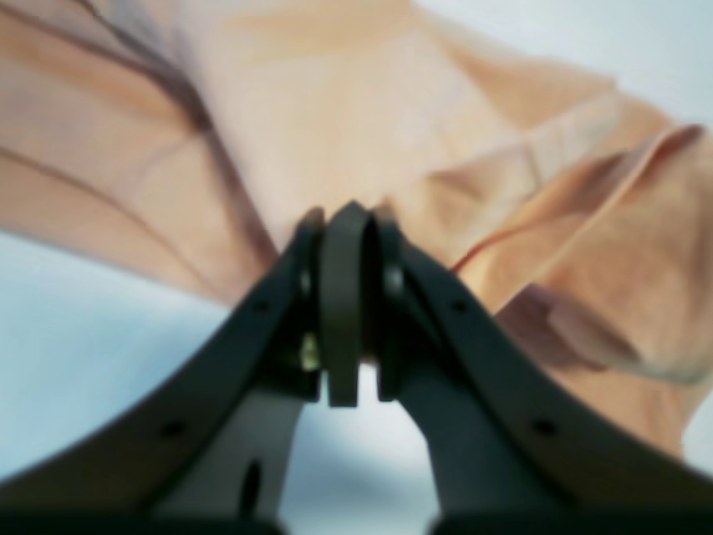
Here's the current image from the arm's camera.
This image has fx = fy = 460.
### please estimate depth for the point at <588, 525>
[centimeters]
3.8 cm

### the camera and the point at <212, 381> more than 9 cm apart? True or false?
False

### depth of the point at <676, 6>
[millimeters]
219 mm

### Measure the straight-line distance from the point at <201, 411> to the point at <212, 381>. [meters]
0.006 m

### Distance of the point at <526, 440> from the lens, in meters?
0.056 m

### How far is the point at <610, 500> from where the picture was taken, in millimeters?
48 mm

